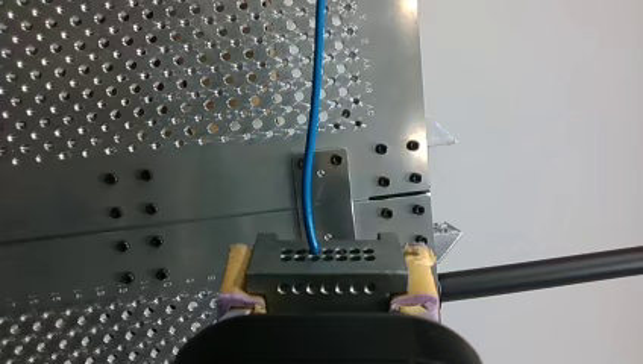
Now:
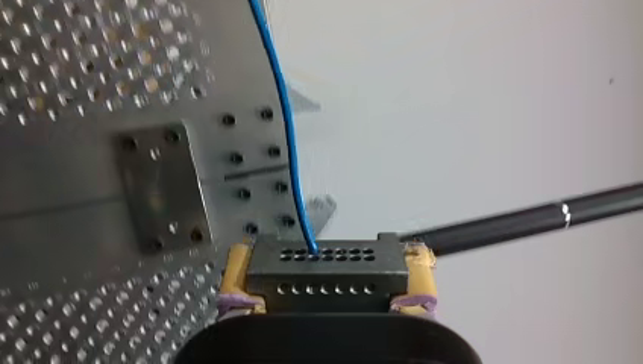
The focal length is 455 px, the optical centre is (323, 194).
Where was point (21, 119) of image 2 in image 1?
[224, 139]
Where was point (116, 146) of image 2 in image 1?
[291, 165]
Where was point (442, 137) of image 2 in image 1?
[561, 175]
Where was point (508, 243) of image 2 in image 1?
[616, 278]
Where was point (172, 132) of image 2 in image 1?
[336, 156]
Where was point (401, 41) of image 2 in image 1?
[530, 89]
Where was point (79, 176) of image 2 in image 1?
[259, 187]
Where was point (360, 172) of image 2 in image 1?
[484, 201]
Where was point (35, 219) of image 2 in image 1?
[221, 219]
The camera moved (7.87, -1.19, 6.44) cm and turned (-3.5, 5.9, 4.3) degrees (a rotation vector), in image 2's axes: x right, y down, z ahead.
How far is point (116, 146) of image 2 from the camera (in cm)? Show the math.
In image 1: (291, 165)
Lens distortion: small
Without the rotation = (291, 165) rotated by (3.5, -5.9, -4.3) degrees = (240, 141)
Shift in x = 240 − 116 = 124 px
Pixels from centre = 240 − 323 = -83 px
Depth = (focal length × move right − pixels from centre × move ahead) ÷ shift = (455 × 7.87 − (-83) × 6.44) ÷ 124 = (3580.85 − (-534.52)) ÷ 124 = 4115.37 ÷ 124 = 33.2 cm
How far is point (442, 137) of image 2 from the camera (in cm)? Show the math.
In image 1: (561, 175)
Lens distortion: small
Without the rotation = (561, 175) rotated by (3.5, -5.9, -4.3) degrees = (502, 133)
Shift in x = 502 − 442 = 60 px
Pixels from centre = 502 − 323 = 179 px
Depth = (focal length × move right − pixels from centre × move ahead) ÷ shift = (455 × 7.87 − 179 × 6.44) ÷ 60 = (3580.85 − 1152.76) ÷ 60 = 2428.09 ÷ 60 = 40.5 cm
